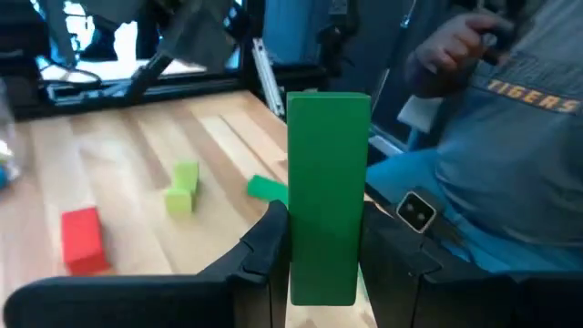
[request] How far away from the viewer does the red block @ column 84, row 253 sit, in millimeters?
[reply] approx. 259 mm
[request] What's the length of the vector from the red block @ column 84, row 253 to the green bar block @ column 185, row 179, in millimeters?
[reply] approx. 132 mm
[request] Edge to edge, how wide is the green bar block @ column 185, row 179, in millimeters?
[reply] approx. 30 mm
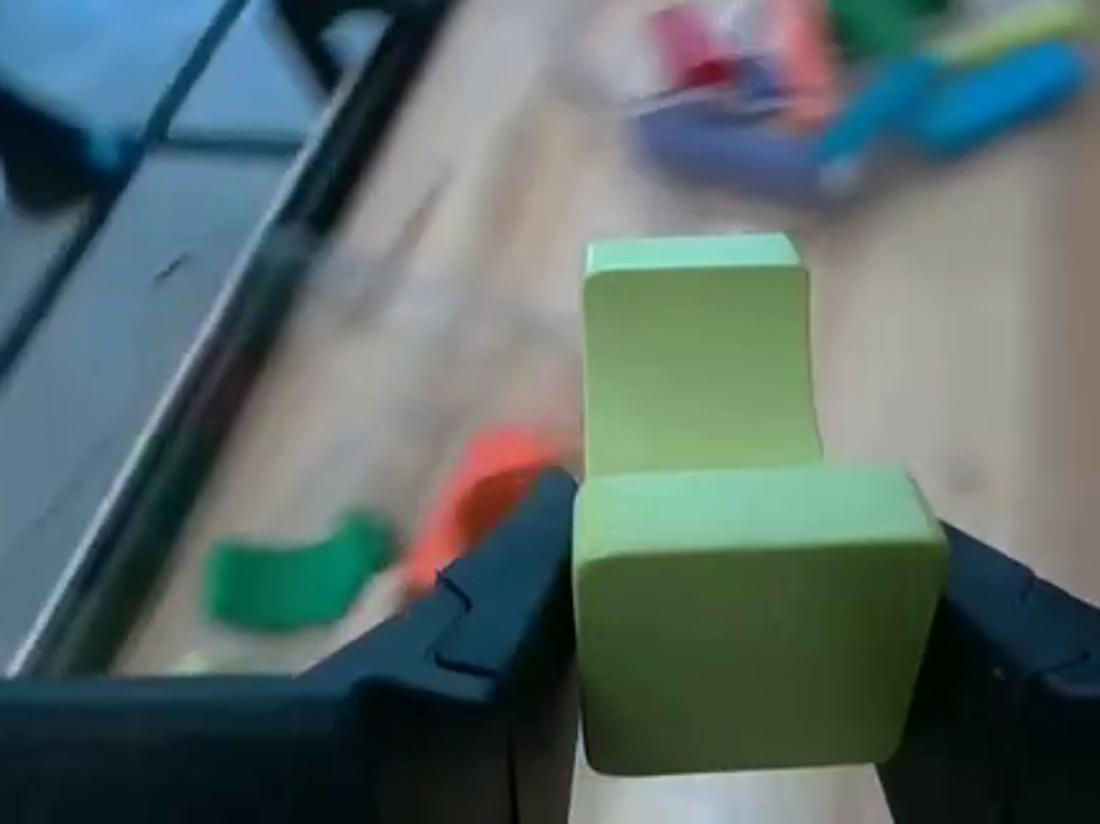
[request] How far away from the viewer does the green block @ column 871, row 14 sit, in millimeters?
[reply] approx. 362 mm
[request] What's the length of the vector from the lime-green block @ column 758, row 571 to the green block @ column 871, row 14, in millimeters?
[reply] approx. 352 mm
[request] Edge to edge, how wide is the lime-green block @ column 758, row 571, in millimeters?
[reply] approx. 31 mm
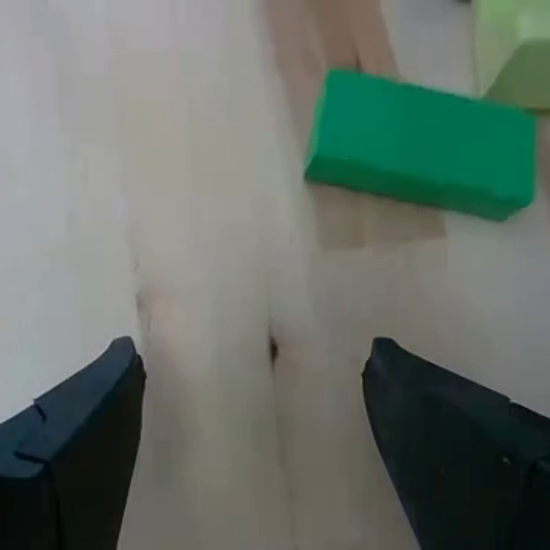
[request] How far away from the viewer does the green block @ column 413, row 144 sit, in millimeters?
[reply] approx. 135 mm
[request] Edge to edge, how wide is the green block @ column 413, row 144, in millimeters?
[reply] approx. 32 mm
